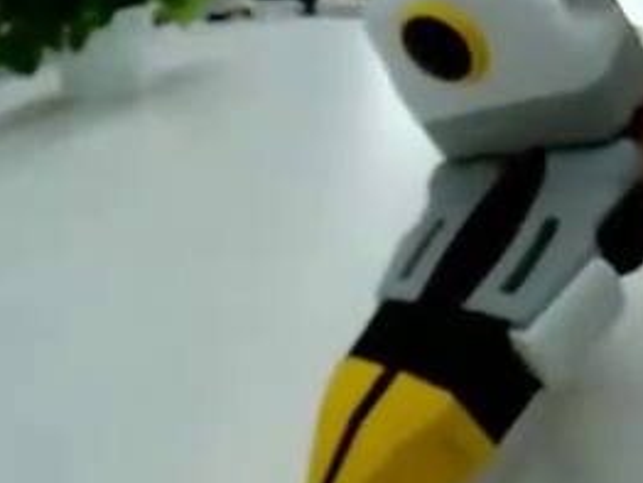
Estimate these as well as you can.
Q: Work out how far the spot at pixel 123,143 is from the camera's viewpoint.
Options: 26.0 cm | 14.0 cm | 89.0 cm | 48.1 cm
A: 48.1 cm
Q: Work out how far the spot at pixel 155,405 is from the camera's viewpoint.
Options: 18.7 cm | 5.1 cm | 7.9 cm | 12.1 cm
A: 18.7 cm
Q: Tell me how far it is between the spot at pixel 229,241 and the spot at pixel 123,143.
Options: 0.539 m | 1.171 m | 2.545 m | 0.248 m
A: 0.248 m
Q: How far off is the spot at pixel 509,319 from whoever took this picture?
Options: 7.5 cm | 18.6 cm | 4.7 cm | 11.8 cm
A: 11.8 cm
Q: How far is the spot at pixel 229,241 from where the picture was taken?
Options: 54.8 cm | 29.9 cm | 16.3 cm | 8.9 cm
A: 29.9 cm
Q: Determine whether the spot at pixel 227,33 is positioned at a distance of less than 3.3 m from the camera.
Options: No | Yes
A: Yes
